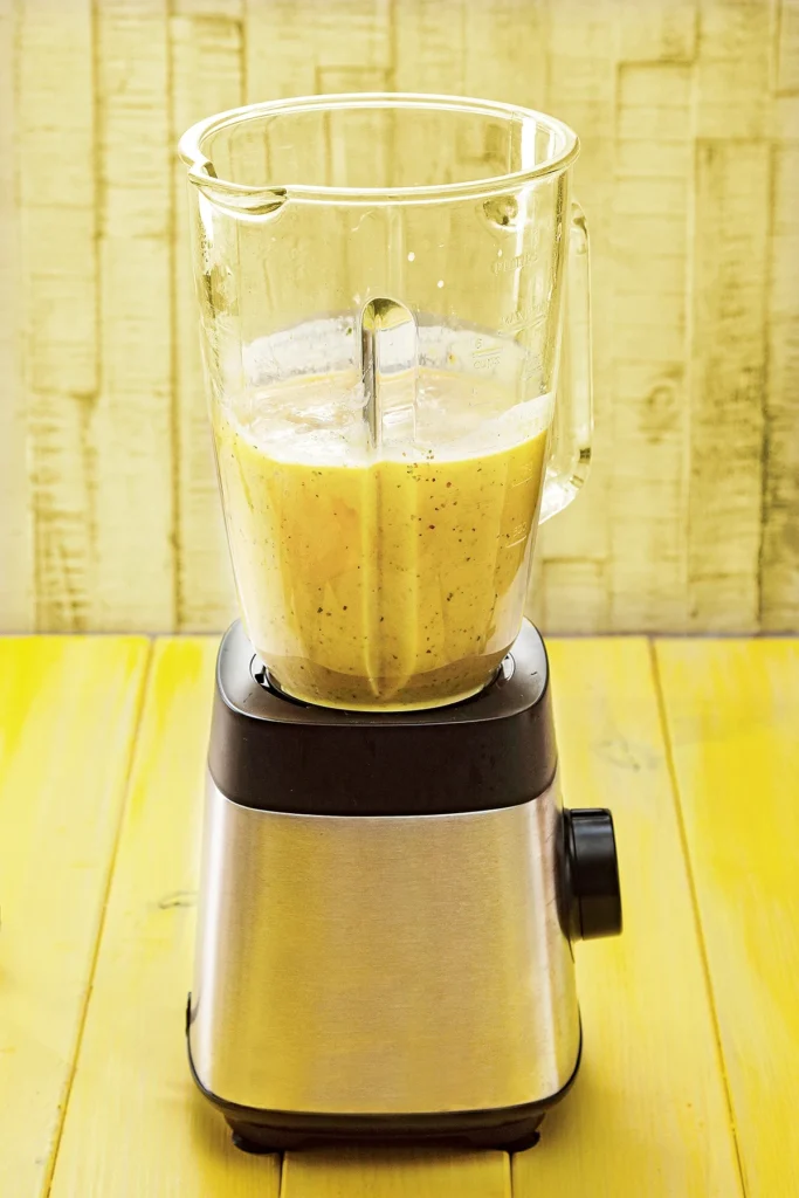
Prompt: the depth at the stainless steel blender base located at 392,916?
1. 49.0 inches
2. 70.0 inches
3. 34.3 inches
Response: 3. 34.3 inches

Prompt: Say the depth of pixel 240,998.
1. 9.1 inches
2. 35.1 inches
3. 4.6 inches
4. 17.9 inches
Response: 2. 35.1 inches

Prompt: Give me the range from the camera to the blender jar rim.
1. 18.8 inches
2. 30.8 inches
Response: 2. 30.8 inches

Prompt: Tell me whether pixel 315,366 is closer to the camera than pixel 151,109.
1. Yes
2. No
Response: 1. Yes

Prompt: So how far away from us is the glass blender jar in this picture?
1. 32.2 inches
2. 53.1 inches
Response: 1. 32.2 inches

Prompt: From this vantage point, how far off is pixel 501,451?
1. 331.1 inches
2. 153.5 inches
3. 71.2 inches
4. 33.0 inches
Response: 4. 33.0 inches

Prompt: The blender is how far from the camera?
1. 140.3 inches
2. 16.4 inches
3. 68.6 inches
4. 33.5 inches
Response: 4. 33.5 inches

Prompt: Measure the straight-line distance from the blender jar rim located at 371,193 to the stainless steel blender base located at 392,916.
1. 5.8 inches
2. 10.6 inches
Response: 2. 10.6 inches

